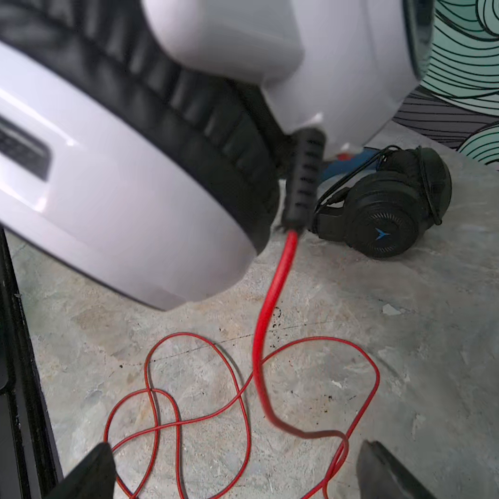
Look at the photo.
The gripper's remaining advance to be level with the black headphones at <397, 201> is 12 inches.
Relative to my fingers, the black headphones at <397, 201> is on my right.
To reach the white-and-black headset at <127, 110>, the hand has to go left.
